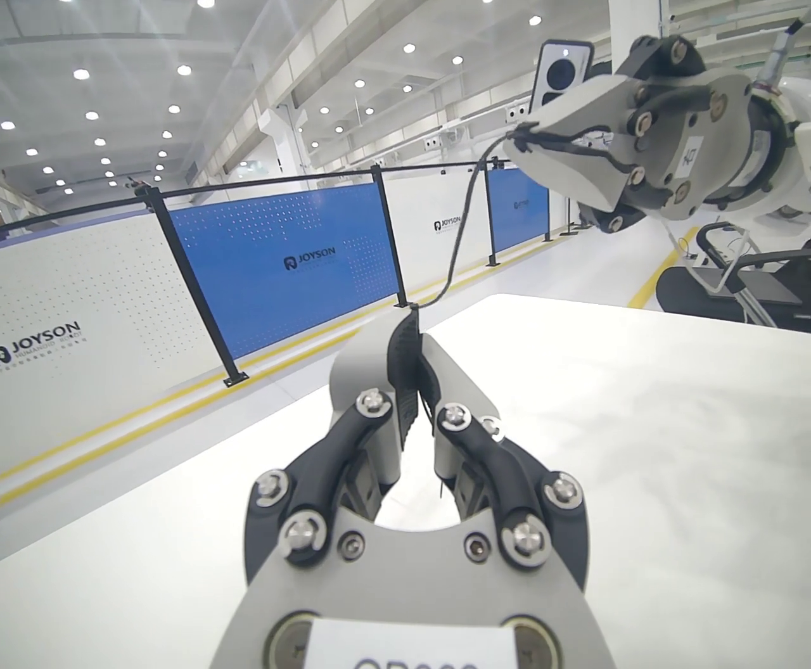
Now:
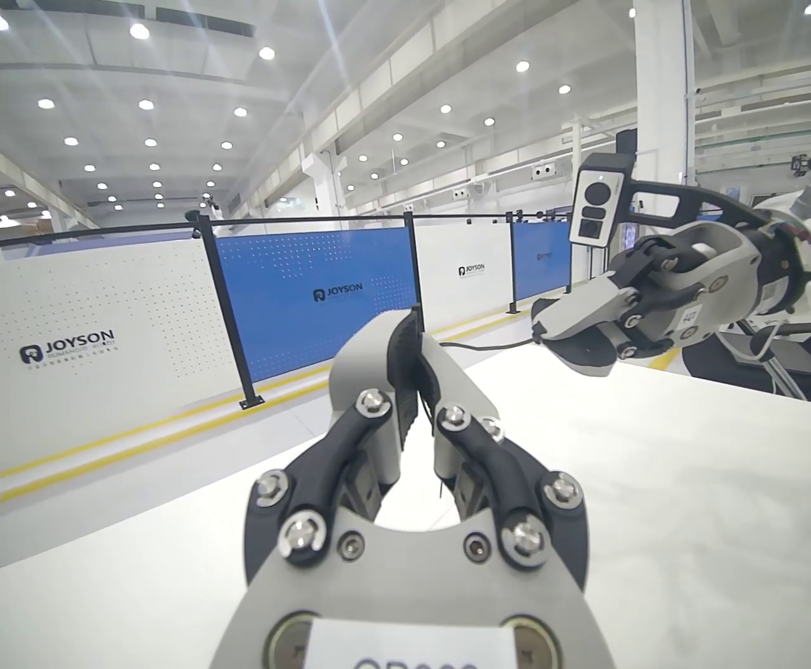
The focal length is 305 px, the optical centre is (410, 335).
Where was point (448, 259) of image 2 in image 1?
[423, 214]
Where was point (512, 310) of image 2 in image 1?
[491, 263]
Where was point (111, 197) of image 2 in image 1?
[60, 181]
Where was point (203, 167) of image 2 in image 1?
[151, 136]
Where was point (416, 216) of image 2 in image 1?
[386, 170]
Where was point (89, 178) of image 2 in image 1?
[33, 163]
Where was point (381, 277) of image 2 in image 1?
[355, 239]
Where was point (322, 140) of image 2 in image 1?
[278, 93]
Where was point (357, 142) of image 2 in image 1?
[316, 93]
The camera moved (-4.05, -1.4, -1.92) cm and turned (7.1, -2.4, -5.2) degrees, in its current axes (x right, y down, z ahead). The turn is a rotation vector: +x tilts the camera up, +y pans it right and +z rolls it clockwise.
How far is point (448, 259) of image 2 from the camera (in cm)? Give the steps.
Match in image 1: (423, 214)
Lens distortion: small
With the camera's turn undone = (423, 214) rotated by (-7.1, 2.4, 5.2) degrees = (444, 258)
Parallax in x = 444 - 448 = -4 px, too small to triangulate
Estimated depth ≈ 293.6 cm
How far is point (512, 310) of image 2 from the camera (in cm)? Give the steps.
Match in image 1: (491, 263)
Lens distortion: small
With the camera's turn undone = (491, 263) rotated by (-7.1, 2.4, 5.2) degrees = (508, 309)
Parallax in x = 508 - 512 = -4 px, too small to triangulate
Estimated depth ≈ 354.4 cm
